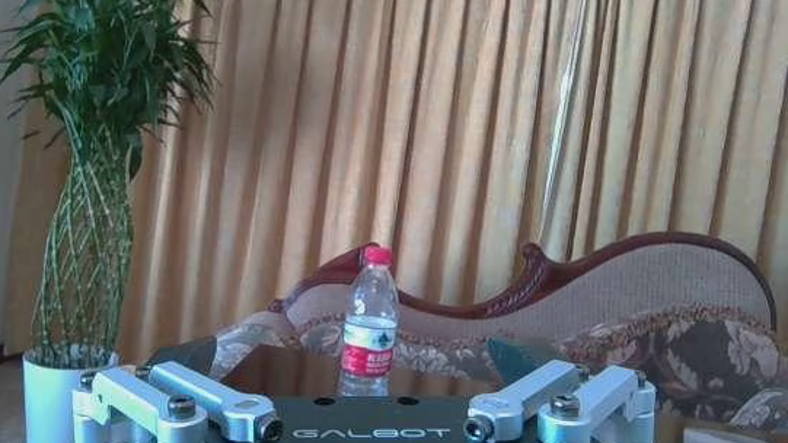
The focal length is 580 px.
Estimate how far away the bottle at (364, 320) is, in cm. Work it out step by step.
Actual size ≈ 6.1 cm
Edge pixels: (345, 318), (397, 326)
Apparent size = √((397 − 345)² + (326 − 318)²) = 53 px
Distance = focal length × actual size ÷ apparent size = 580 × 6.1 ÷ 53 = 66.8 cm
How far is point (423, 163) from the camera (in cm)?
258.1
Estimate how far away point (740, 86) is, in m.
2.448
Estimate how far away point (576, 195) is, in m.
2.519
